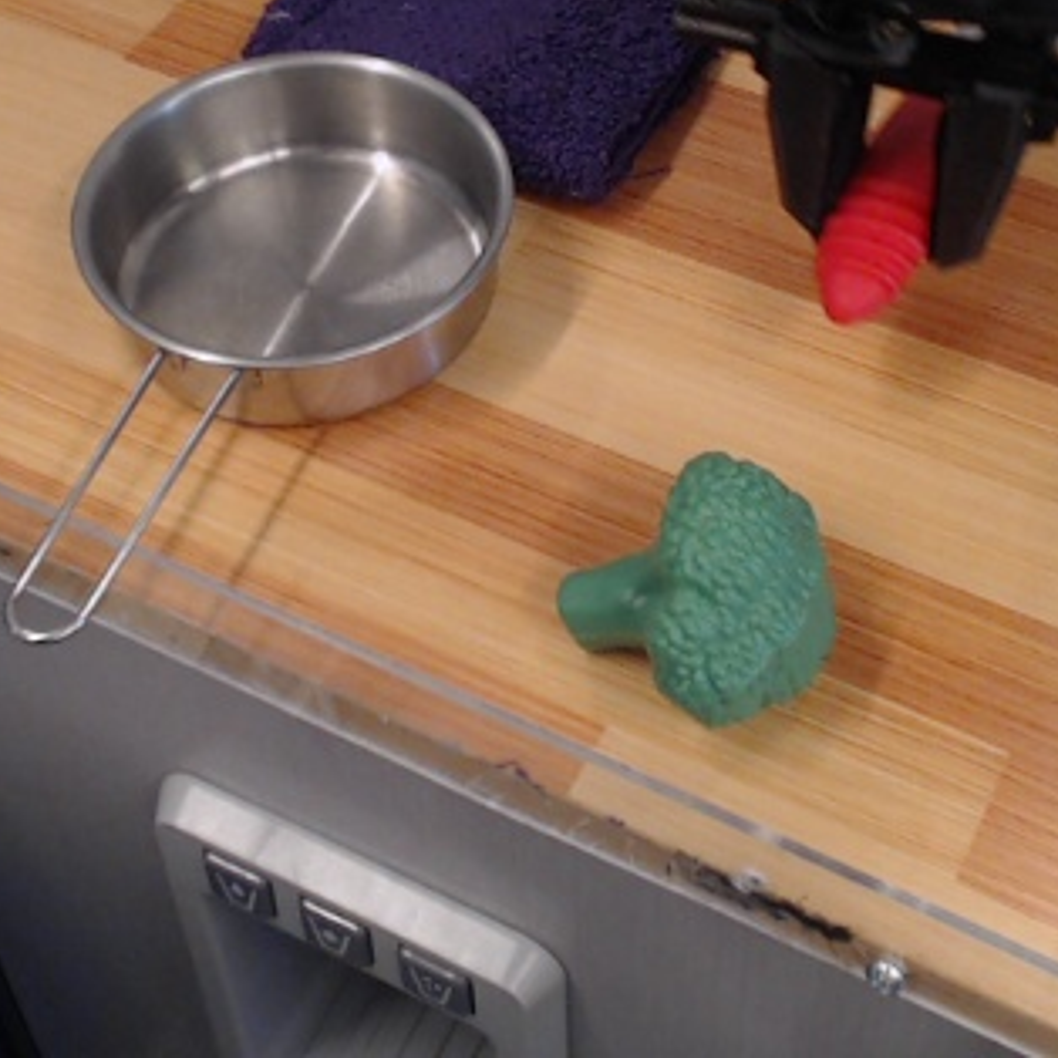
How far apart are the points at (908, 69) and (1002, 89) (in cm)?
2.3
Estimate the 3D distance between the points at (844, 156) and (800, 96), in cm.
3.2
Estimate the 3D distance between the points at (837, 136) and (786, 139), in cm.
1.2
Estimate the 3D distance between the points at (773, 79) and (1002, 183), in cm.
5.0
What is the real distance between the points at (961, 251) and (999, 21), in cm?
5.8
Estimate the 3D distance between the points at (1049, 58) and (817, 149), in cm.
5.2
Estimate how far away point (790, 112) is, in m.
0.419
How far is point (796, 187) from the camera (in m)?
0.434
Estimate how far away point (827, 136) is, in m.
0.420
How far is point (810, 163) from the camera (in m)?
0.427
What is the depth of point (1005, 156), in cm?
40.3
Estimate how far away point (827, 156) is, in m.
0.425
